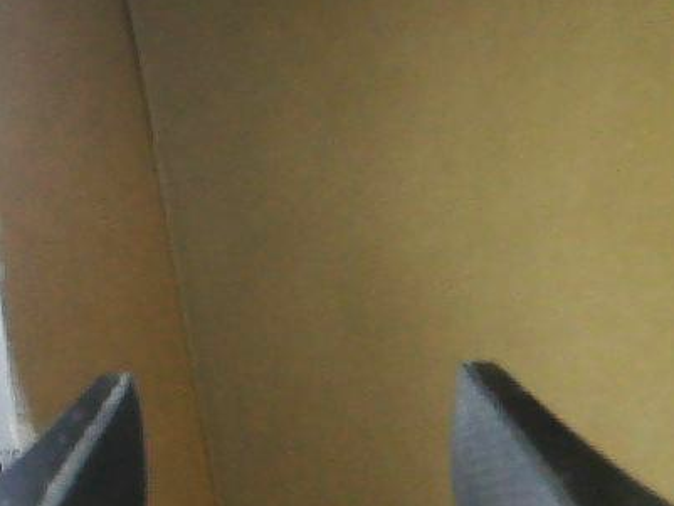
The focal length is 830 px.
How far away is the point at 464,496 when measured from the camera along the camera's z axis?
11.5cm

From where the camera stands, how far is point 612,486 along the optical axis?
0.09 m

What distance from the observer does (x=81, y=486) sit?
90 millimetres

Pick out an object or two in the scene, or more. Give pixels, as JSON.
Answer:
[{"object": "bare inner wall", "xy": [429, 152]}]

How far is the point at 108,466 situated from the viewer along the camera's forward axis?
0.328 feet

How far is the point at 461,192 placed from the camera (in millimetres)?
246
